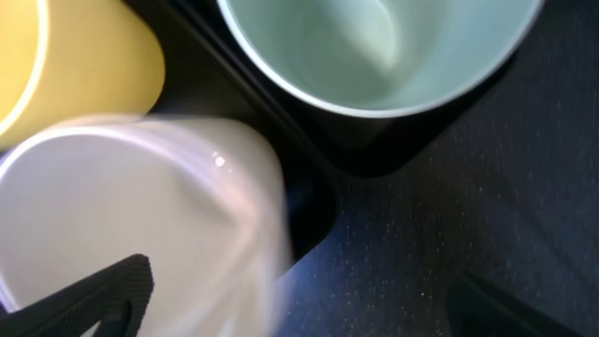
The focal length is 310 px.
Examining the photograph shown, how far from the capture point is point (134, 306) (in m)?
0.09

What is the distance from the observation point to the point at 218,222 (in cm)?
16.5

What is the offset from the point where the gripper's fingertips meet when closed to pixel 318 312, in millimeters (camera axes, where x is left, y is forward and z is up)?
(-11, 76, -45)

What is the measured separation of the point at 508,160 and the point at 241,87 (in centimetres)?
14.2

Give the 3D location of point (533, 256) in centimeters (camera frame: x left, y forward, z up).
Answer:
(-12.8, 16.6, -4.6)

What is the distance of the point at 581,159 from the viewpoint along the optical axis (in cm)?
15.7

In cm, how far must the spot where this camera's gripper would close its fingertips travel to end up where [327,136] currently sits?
8.0

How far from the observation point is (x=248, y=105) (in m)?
0.16

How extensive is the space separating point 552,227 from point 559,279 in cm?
3.0

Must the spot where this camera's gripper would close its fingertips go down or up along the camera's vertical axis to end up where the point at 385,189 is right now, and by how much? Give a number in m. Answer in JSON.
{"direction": "up", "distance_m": 0.025}

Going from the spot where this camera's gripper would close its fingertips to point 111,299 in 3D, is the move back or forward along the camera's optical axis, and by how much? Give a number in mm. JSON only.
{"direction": "back", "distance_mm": 21}

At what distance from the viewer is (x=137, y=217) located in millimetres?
165

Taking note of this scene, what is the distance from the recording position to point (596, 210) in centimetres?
16.1

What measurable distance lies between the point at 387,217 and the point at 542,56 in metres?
0.11

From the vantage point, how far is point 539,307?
17.0 centimetres

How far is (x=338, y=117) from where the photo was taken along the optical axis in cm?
15.4

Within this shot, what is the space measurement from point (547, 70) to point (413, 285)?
129 mm

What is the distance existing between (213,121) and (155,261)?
8.3cm

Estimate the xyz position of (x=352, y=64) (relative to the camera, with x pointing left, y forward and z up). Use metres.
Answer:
(-0.026, 0.149, 0.052)

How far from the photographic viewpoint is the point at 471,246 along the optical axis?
165 millimetres

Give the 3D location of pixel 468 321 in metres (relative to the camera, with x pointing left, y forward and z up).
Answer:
(-0.048, 0.085, -0.042)
